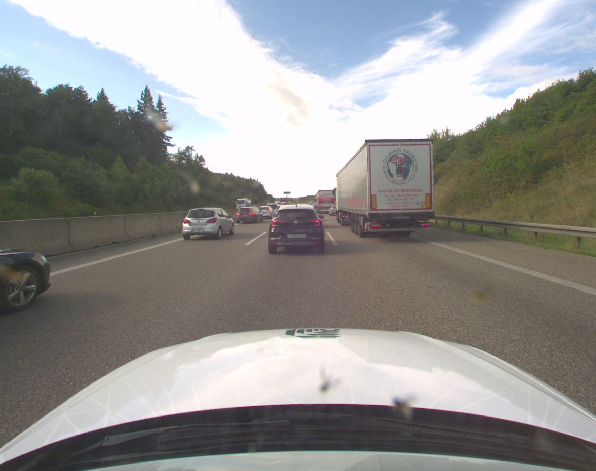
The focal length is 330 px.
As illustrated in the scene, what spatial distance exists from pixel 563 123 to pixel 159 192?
65751 mm

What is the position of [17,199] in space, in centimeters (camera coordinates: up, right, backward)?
(403, -3058, -3682)

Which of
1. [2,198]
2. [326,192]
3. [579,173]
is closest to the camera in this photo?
[579,173]

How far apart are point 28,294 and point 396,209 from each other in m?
10.8

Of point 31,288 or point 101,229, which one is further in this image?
point 101,229

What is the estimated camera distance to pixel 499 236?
14.3 metres

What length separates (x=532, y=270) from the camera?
7314 mm

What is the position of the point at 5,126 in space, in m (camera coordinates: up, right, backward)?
(21.72, -58.78, -66.40)

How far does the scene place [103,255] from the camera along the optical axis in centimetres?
1076

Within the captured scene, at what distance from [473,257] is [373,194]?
173 inches

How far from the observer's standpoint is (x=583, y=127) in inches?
890

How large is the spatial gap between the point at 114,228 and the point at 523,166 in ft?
80.3

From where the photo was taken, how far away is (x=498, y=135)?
41509 millimetres

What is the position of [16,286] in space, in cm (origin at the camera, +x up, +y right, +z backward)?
(-73, -414, -510)

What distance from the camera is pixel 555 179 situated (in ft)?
65.7

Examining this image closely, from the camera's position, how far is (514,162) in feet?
72.5

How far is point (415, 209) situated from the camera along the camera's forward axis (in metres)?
12.4

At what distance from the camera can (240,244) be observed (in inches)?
520

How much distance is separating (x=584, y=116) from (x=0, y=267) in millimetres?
38060

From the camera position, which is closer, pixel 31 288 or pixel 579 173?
pixel 31 288

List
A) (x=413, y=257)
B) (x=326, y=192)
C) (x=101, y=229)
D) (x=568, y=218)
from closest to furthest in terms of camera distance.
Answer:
(x=413, y=257) → (x=101, y=229) → (x=568, y=218) → (x=326, y=192)

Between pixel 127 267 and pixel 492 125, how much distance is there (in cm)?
4982

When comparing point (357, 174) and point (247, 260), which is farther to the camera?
point (357, 174)
